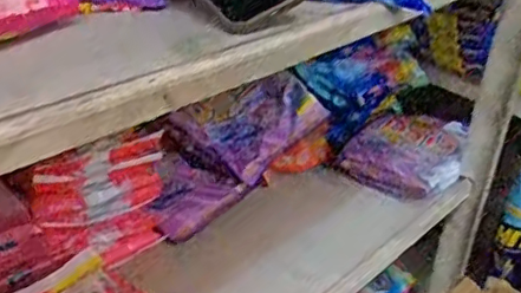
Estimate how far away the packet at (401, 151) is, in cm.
102.5
